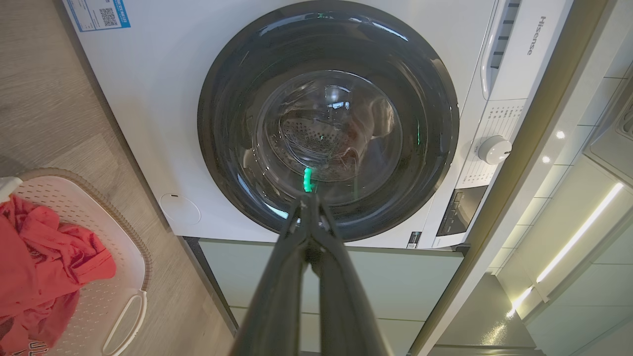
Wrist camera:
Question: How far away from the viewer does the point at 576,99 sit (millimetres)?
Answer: about 345 mm

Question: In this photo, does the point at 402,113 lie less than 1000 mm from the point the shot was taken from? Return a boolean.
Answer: true

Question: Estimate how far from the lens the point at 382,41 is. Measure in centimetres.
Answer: about 33 cm

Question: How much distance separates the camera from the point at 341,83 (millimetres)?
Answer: about 419 mm

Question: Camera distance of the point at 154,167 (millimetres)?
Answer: about 560 mm

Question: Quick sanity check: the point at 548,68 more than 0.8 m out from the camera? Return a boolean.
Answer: false

